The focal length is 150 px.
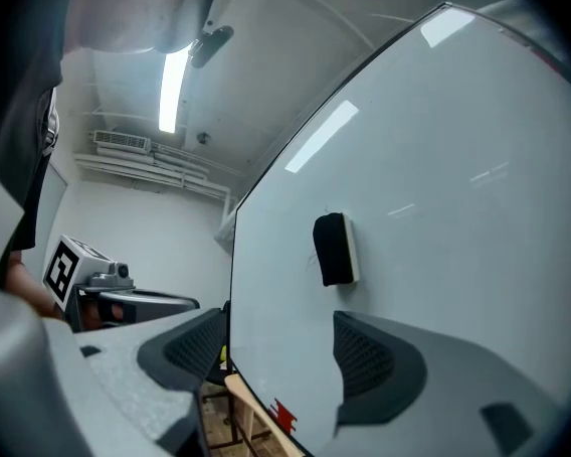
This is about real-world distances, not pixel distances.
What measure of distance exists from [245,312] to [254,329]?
113mm

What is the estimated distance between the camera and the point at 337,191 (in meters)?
0.299

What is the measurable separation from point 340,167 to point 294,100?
1938 millimetres

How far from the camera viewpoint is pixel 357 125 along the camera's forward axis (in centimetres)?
27.2

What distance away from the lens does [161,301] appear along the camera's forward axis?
115 millimetres

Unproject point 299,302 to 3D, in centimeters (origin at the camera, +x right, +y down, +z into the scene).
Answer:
(3.2, 17.1, 32.8)

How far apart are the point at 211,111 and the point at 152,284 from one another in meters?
2.652

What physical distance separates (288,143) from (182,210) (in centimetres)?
255.3

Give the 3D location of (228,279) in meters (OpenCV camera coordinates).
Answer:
(-1.007, 0.898, 2.498)

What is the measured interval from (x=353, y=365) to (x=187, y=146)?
2.980m

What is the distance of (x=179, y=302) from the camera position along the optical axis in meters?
0.126

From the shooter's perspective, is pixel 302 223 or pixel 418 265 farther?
pixel 302 223

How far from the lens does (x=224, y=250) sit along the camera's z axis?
102.40 inches

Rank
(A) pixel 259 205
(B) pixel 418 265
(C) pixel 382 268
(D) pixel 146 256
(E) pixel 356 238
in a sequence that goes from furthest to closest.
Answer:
(D) pixel 146 256 > (A) pixel 259 205 > (E) pixel 356 238 > (C) pixel 382 268 > (B) pixel 418 265

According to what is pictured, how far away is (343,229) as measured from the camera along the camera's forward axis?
0.235 meters

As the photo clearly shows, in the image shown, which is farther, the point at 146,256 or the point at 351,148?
the point at 146,256

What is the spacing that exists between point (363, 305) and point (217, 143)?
8.863 ft

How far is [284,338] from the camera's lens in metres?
0.336

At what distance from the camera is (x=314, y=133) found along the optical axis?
398 mm

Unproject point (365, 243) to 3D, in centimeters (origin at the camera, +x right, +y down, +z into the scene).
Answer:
(12.9, 2.2, 23.0)

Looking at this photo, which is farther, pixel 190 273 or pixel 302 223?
pixel 190 273

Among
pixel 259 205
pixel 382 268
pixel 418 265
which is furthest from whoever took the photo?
pixel 259 205

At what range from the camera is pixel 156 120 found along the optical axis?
153.5 cm
